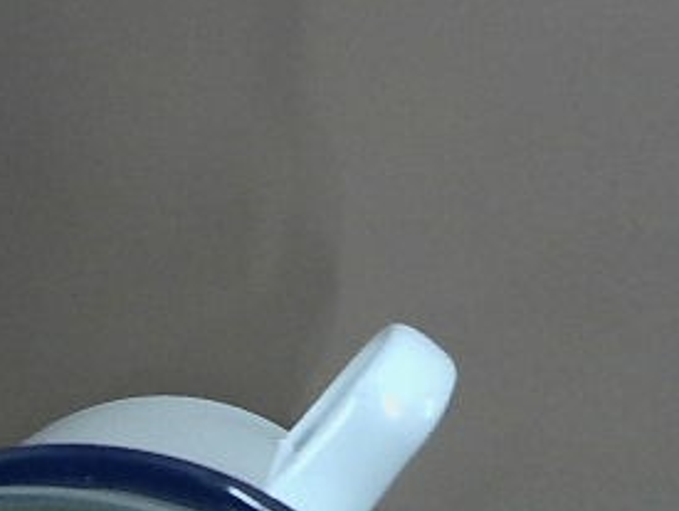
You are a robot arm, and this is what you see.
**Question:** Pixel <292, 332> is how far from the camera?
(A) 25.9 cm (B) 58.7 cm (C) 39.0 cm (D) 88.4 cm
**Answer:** A

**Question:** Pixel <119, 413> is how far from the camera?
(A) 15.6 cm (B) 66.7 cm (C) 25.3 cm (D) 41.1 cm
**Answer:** C

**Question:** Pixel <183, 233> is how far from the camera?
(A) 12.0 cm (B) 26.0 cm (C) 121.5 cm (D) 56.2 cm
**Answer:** B

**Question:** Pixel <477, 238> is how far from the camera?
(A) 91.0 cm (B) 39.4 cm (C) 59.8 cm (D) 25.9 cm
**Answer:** D

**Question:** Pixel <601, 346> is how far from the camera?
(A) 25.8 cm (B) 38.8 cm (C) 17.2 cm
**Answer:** A

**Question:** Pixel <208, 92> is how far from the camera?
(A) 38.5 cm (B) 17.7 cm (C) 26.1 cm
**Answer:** C

